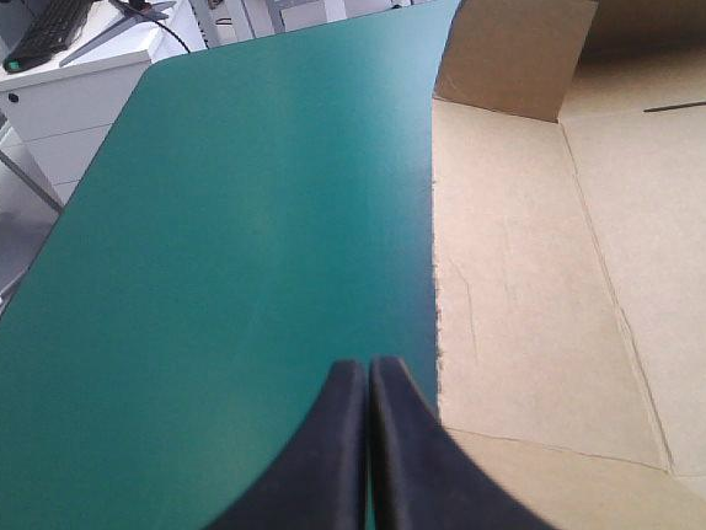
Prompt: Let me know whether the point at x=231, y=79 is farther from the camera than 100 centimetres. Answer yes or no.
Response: No.

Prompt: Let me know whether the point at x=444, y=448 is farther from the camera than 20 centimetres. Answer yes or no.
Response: No.

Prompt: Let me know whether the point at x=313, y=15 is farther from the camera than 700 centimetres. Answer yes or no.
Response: No.

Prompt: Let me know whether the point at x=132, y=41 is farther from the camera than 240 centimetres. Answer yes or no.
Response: No.

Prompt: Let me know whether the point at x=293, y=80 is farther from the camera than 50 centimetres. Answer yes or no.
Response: Yes.

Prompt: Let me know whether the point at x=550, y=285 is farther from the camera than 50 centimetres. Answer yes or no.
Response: No.

